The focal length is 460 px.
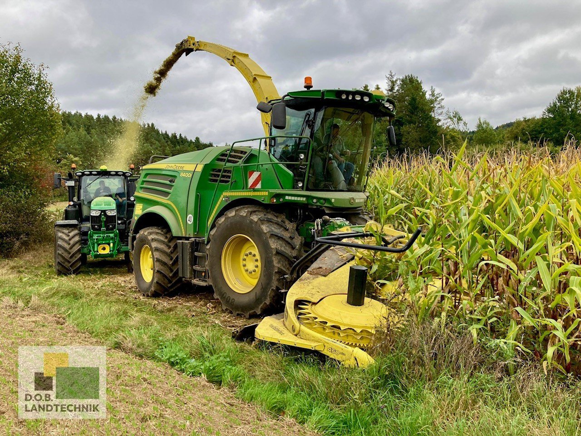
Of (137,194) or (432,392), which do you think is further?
(137,194)

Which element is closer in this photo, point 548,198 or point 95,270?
point 548,198

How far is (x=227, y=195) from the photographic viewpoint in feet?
17.4

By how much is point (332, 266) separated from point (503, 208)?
1.43m

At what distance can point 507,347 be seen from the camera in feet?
8.69

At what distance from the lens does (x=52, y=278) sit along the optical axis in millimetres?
7293

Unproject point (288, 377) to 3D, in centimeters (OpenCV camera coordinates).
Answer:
(-1, 107, 309)

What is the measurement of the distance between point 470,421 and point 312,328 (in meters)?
1.34

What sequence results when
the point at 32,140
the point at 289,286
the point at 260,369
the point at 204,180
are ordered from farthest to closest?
the point at 32,140
the point at 204,180
the point at 289,286
the point at 260,369

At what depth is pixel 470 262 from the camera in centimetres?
293

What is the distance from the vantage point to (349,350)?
3025 millimetres

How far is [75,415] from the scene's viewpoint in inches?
101

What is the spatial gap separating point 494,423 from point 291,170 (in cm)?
338

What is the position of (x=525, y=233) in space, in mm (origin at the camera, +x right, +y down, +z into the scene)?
(1419, 94, 2775)

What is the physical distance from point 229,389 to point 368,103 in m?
3.33

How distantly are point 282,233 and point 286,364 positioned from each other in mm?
1571

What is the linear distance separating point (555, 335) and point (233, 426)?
189 cm

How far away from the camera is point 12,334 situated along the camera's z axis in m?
3.81

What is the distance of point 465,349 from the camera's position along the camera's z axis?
2736 mm

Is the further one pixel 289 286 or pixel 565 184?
pixel 289 286

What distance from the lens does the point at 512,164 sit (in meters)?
3.87

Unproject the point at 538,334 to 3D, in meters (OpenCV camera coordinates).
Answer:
(1.51, 0.71, 2.80)

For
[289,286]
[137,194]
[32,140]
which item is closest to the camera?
[289,286]
